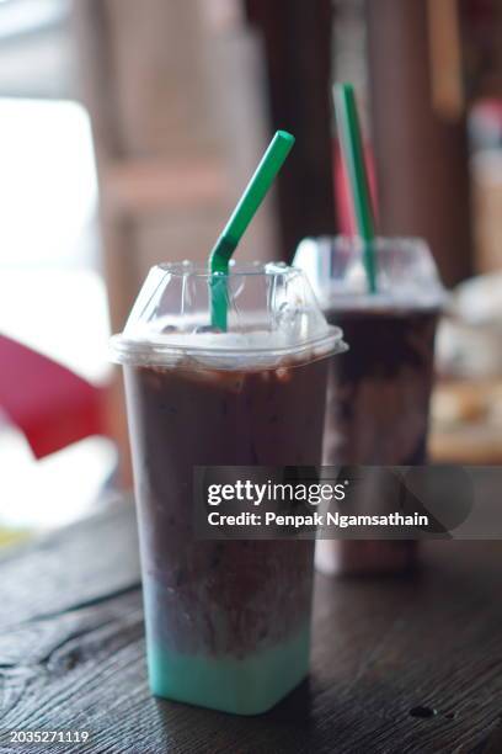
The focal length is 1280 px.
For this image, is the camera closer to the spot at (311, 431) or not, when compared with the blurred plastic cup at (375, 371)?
Yep
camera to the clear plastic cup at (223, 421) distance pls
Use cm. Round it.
53 cm
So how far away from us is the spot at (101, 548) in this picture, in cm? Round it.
74 cm
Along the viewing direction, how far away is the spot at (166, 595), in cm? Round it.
56 cm
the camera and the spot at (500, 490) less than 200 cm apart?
Yep
